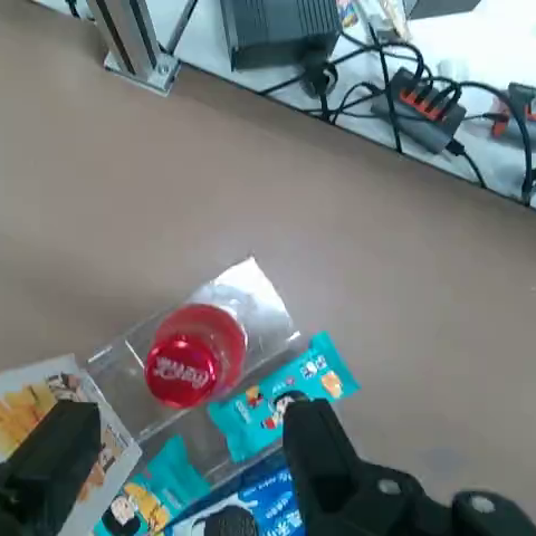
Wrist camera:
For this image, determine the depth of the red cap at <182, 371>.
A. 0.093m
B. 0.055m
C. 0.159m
C. 0.159m
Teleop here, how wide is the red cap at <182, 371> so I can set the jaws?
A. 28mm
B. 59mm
A. 28mm
